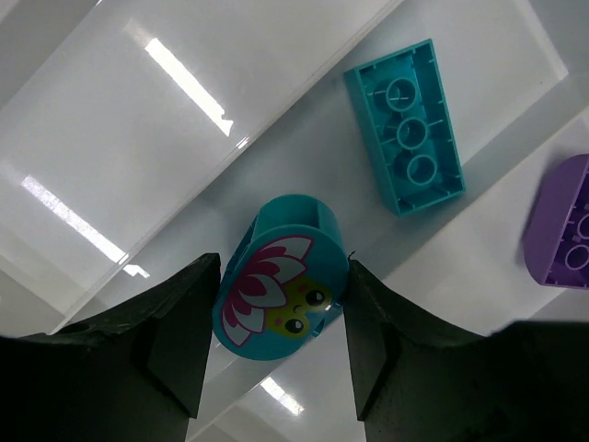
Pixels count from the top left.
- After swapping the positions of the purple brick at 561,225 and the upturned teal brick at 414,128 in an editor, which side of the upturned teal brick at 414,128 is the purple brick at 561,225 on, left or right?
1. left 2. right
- 1
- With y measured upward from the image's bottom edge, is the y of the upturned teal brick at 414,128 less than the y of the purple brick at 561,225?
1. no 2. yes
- 1
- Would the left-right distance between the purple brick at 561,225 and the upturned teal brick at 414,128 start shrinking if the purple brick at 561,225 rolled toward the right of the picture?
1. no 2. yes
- 1
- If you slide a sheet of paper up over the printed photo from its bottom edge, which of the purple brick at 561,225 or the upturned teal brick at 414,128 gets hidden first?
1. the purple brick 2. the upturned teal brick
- 1
